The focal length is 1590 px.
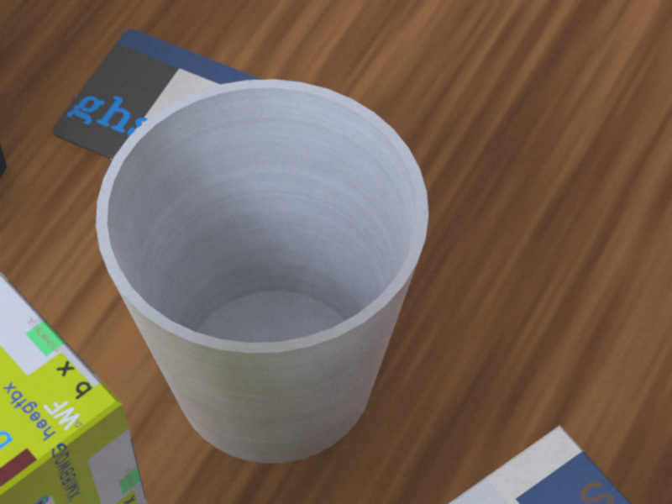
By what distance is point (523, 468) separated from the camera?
16.56 inches

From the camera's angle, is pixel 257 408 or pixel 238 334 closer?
pixel 257 408

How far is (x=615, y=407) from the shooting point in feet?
1.628

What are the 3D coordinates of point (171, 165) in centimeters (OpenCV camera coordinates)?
(-4.7, -2.5, 45.6)

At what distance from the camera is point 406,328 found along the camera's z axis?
0.512 metres

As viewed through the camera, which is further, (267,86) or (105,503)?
(267,86)

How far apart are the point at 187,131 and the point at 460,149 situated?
13.1 cm

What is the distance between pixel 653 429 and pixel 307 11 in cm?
20.3

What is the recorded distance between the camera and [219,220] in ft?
1.589

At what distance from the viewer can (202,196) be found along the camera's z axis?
0.473 metres

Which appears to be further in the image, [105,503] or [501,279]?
[501,279]

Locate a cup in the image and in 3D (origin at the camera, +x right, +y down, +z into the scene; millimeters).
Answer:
(265, 258), at (-22, 2, 503)

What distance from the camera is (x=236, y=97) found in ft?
1.478

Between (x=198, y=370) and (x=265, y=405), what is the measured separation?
0.025 meters

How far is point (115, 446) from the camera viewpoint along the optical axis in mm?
294

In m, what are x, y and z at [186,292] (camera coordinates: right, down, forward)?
(-0.046, 0.013, 0.493)

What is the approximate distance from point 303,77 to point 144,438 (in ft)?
0.494

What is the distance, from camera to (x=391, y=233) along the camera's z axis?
45.6cm
